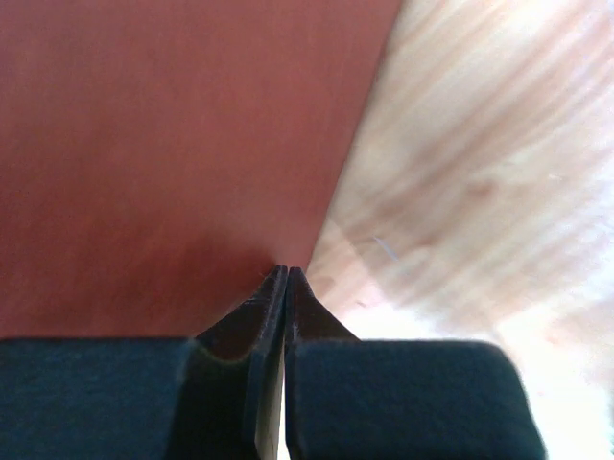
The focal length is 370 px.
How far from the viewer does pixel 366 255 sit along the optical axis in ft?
0.571

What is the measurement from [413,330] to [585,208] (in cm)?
8.0

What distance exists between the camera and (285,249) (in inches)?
6.38

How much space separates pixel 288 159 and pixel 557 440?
14.5 centimetres

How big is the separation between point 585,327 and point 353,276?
0.298ft

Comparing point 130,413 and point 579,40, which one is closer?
point 130,413

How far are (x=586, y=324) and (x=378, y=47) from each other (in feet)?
0.433

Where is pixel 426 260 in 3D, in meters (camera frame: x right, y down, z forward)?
(0.052, 0.014, 0.158)

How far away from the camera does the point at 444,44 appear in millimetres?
145

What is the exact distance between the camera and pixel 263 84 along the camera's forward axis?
11.1 centimetres

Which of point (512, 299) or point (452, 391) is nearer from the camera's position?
point (452, 391)

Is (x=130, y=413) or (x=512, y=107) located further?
(x=512, y=107)

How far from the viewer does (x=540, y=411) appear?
0.140 meters

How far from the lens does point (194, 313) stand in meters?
0.125

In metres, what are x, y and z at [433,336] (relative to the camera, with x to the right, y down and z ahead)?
(0.056, 0.047, 0.160)

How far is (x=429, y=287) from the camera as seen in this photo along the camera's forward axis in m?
0.159

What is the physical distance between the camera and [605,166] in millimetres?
122

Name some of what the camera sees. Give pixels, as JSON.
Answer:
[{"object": "paper bag", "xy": [153, 144]}]
